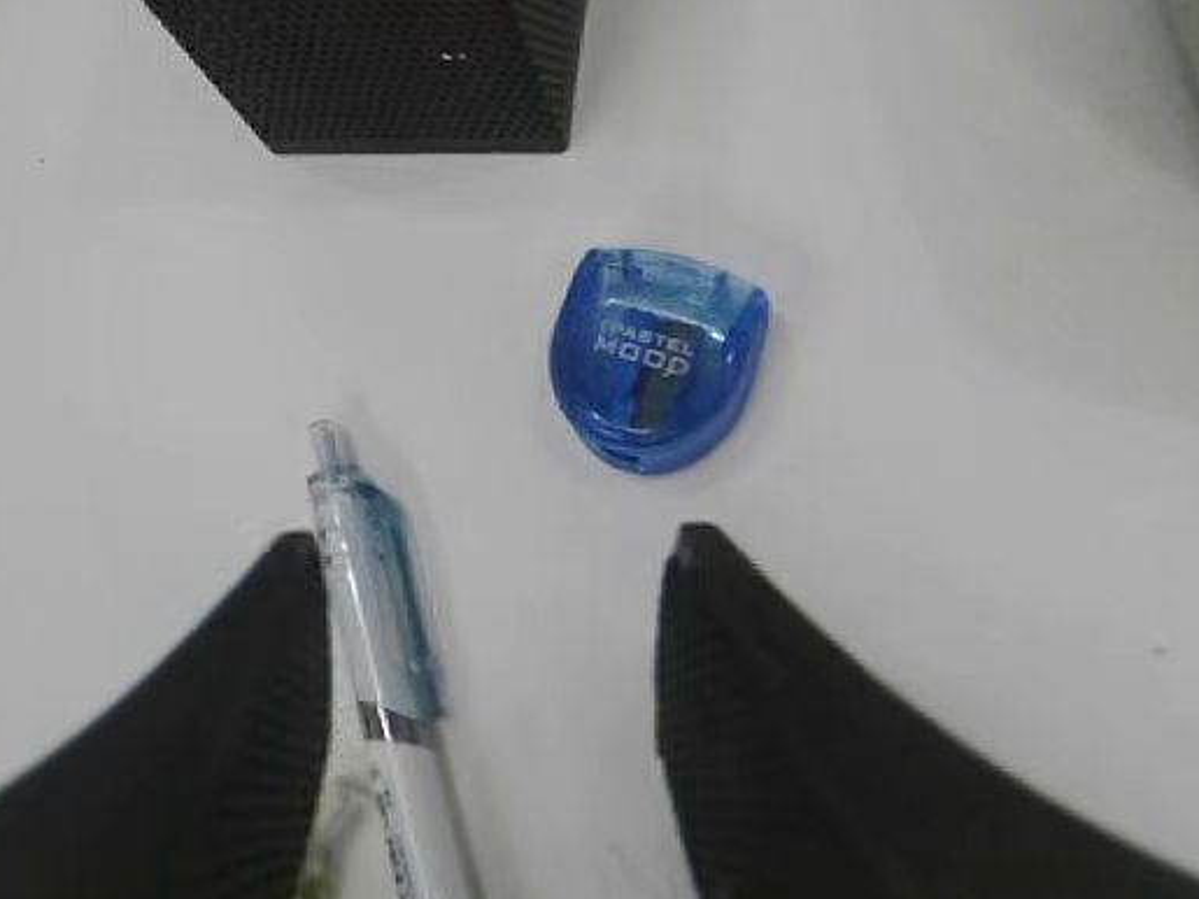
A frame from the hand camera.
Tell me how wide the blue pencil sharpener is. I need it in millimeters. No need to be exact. 38 mm
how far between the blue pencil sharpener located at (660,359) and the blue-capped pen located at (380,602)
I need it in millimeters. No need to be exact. 69 mm
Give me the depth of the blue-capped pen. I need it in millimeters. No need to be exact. 213 mm
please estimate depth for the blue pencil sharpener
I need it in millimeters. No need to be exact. 208 mm
